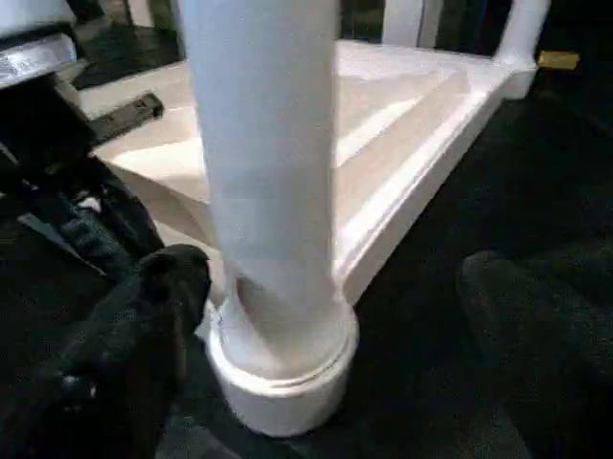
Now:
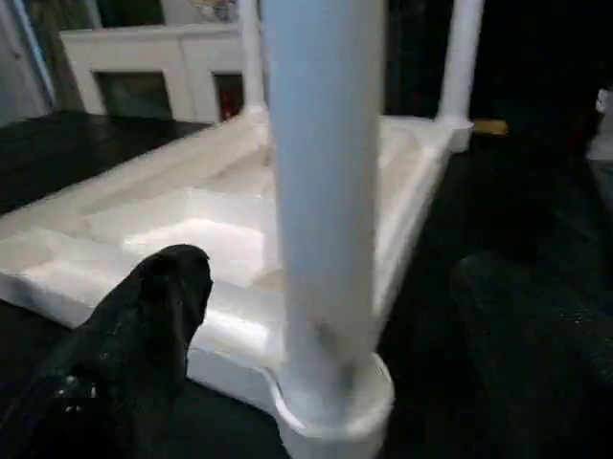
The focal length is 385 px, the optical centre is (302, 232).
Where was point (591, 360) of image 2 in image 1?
on the gripper
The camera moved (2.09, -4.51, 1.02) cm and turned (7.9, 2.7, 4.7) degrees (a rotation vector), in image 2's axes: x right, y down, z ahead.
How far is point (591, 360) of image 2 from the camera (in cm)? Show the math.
In image 1: it moves with the camera, so can't triangulate
Depth by eye: about 5.8 cm
